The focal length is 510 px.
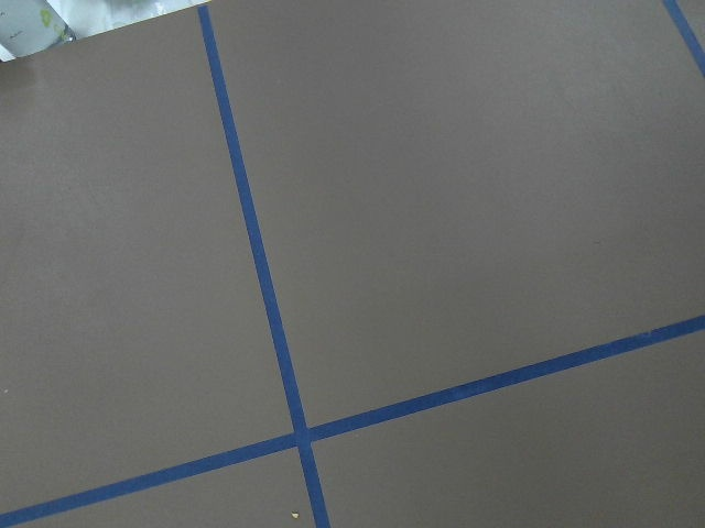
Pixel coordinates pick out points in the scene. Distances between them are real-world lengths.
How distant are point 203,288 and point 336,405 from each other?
0.462 ft

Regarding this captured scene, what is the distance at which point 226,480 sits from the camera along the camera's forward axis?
1.231ft

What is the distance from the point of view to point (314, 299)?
1.323 ft

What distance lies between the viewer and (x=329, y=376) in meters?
0.39

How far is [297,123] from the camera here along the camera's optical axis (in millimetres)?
441

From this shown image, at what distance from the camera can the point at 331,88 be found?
447 millimetres

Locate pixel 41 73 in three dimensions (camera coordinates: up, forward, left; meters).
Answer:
(0.179, 0.470, 0.288)

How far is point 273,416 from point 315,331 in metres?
0.07

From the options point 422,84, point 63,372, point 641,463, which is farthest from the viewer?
point 422,84

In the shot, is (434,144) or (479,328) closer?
(479,328)

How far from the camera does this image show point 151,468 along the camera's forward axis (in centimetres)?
38.1

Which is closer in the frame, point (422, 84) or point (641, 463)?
point (641, 463)

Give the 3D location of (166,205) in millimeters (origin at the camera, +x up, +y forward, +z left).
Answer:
(52, 431, 157)

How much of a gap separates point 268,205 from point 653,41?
35.8 cm

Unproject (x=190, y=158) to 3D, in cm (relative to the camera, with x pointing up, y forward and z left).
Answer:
(9.3, 44.0, 14.0)

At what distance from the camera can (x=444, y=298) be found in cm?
39.6

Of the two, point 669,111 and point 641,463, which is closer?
point 641,463

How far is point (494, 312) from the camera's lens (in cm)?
39.0

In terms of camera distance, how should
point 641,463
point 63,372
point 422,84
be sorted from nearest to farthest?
point 641,463 < point 63,372 < point 422,84

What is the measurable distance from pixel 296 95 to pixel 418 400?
27.6 centimetres

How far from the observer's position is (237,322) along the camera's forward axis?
40.3 centimetres

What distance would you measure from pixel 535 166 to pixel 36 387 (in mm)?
434

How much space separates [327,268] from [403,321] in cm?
7.3
